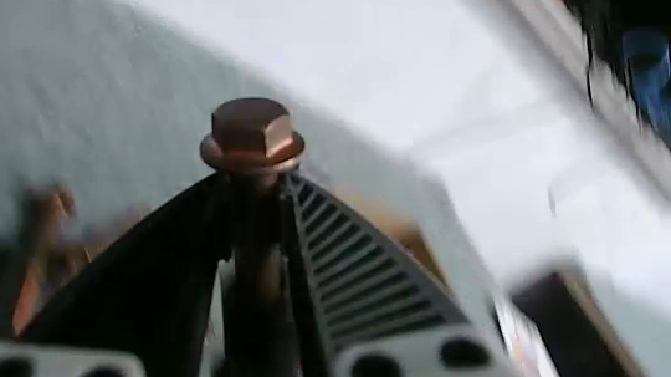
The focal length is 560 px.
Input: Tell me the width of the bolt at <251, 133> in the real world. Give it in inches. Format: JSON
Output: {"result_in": 0.8}
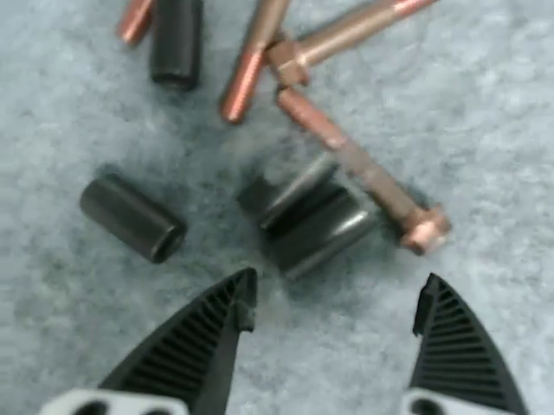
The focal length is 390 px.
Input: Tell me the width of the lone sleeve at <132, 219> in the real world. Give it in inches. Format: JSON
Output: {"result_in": 0.7}
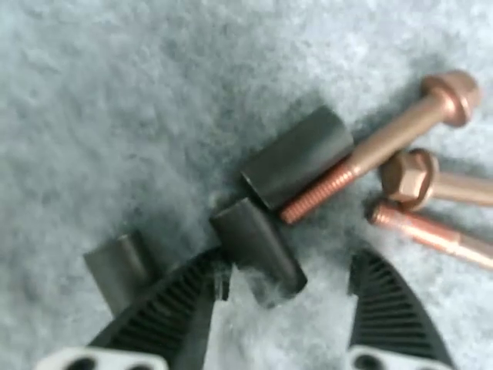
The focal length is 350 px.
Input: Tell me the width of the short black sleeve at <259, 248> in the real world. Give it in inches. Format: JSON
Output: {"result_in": 0.7}
